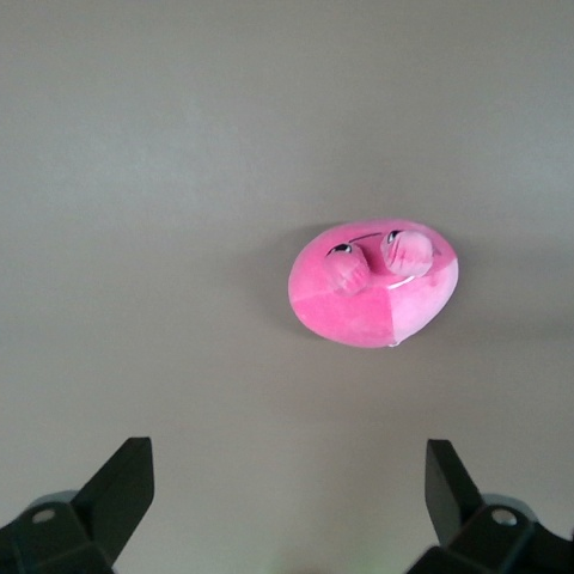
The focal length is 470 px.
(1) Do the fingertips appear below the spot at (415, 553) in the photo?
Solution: No
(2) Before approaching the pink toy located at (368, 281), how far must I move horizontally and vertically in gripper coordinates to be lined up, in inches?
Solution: Right: 2.3 in, up: 1.8 in
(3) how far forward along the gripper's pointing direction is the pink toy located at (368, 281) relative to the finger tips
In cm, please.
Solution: Roughly 29.5 cm
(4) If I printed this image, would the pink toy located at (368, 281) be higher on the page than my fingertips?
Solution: Yes
